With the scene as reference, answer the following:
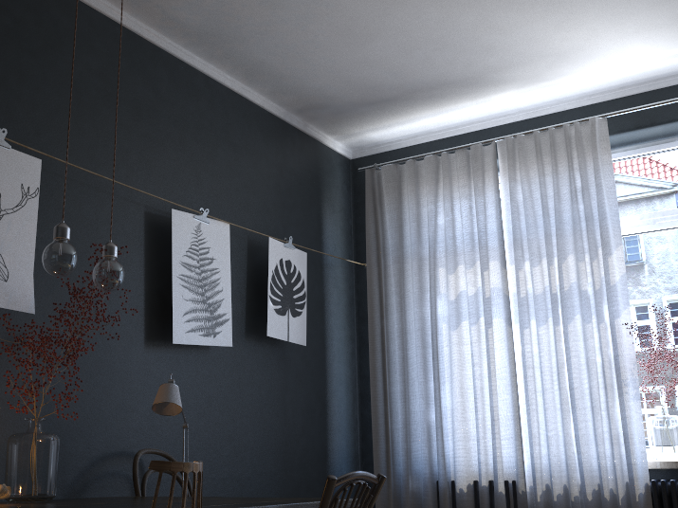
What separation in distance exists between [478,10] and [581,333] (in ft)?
6.17

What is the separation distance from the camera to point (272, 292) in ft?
15.4

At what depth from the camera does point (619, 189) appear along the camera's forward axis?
523cm

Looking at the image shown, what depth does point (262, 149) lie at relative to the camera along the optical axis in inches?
198

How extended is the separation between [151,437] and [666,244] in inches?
124

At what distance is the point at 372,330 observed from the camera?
17.9ft

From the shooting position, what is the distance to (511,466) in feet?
16.0

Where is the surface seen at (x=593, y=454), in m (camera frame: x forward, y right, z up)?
(4.63, 1.37, -1.08)

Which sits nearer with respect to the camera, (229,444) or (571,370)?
(229,444)

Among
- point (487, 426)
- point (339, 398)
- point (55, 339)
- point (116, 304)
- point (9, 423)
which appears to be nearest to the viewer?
point (9, 423)

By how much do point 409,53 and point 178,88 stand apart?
126 centimetres

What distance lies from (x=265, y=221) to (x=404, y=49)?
127 centimetres

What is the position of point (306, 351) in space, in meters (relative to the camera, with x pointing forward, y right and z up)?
(5.14, -0.20, -0.59)

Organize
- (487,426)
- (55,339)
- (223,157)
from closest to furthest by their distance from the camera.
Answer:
(55,339)
(223,157)
(487,426)

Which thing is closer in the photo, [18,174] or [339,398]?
[18,174]

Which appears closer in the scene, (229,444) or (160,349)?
(160,349)

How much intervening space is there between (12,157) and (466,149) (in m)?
3.00

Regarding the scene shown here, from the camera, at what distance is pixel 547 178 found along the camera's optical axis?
16.6 ft

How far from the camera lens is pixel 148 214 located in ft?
13.3

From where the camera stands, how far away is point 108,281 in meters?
2.85

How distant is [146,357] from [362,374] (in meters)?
2.04

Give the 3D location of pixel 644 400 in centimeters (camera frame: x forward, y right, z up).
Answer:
(477, 169, -81)

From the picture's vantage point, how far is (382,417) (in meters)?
5.29
